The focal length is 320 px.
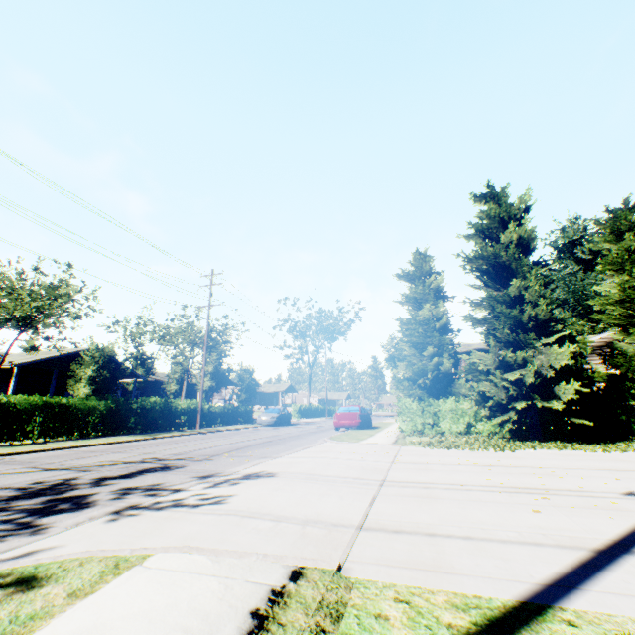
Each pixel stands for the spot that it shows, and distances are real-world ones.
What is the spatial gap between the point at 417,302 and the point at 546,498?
17.7m

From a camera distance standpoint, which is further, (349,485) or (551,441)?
(551,441)

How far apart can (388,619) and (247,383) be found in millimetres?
35901

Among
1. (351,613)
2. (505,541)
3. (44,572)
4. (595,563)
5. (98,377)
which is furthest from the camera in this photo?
(98,377)

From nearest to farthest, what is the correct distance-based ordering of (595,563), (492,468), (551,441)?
(595,563), (492,468), (551,441)

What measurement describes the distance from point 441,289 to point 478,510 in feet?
61.2

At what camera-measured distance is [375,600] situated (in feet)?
7.82

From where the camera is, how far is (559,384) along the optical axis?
12203 mm

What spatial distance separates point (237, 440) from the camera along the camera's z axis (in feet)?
49.3

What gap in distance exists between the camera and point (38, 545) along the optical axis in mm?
3361

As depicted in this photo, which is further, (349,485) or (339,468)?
(339,468)

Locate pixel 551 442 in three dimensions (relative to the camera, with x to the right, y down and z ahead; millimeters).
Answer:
(9124, 4863, 12398)

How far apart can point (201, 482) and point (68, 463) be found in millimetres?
5339

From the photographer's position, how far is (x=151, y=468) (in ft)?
25.6

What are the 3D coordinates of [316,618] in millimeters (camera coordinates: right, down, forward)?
(-10, 1967, 2074)

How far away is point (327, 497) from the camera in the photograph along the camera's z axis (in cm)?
505

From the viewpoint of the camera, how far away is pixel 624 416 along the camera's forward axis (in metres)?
14.7

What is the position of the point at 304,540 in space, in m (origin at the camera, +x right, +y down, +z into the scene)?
(-0.15, 2.41, 3.44)

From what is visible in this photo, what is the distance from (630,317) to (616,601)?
2013 cm

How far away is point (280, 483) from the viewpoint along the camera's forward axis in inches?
230

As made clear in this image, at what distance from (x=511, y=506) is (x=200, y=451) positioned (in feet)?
31.0

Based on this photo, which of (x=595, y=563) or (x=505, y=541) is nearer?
(x=595, y=563)

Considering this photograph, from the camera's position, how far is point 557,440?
42.4 feet
